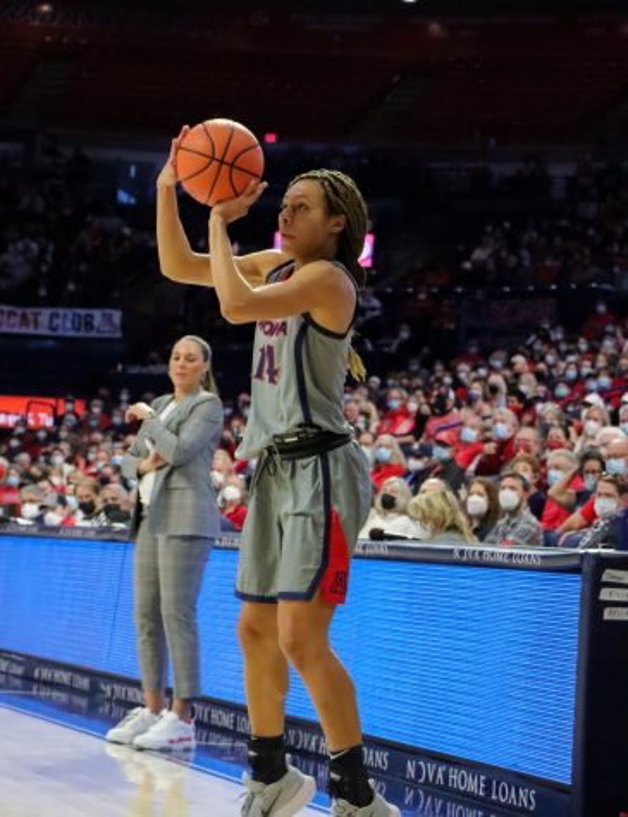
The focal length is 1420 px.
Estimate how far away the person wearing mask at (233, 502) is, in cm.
1061.7
